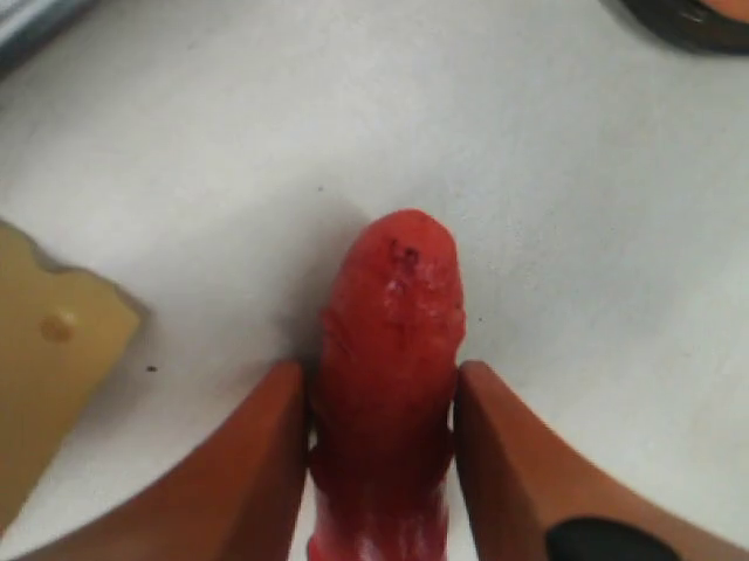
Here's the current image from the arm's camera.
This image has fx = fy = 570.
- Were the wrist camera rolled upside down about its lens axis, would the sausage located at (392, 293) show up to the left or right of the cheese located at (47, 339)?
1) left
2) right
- 1
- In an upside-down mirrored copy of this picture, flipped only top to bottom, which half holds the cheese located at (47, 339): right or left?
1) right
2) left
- 2
